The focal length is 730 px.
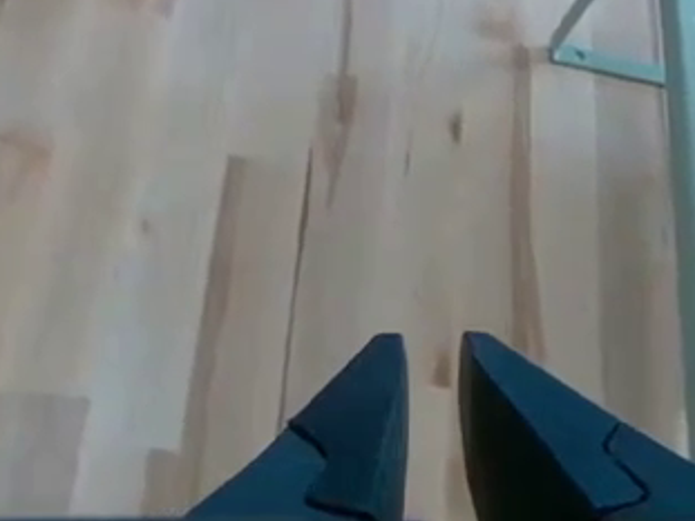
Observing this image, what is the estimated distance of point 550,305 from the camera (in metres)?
0.403

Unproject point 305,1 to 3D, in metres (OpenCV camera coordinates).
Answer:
(-0.025, -0.155, 0.434)

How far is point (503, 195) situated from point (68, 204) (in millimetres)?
236

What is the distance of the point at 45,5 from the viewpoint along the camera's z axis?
0.400 metres

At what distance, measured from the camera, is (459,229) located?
0.406 m

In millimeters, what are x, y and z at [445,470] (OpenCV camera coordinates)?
(50, 105, 364)

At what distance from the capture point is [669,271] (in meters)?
0.424

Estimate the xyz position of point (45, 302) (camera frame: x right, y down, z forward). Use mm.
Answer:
(-143, 20, 352)

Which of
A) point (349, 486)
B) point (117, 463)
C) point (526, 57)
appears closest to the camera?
point (349, 486)

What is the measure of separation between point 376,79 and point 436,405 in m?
0.191

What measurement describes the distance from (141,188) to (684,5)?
27.3cm

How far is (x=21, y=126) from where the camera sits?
37.6 cm

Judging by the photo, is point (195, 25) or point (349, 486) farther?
point (195, 25)

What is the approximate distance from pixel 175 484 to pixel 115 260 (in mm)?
112

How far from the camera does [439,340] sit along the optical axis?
1.260ft

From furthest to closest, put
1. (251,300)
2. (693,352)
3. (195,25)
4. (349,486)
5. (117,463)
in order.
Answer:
(195,25) > (251,300) > (117,463) > (693,352) > (349,486)

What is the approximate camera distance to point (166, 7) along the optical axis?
0.414 meters

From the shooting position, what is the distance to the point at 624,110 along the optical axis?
17.90 inches

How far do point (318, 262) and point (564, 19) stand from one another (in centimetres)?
21.4

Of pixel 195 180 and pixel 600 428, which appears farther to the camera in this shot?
pixel 195 180

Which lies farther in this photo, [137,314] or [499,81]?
[499,81]

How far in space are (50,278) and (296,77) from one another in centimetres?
17.2

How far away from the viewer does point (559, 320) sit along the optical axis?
1.316 feet
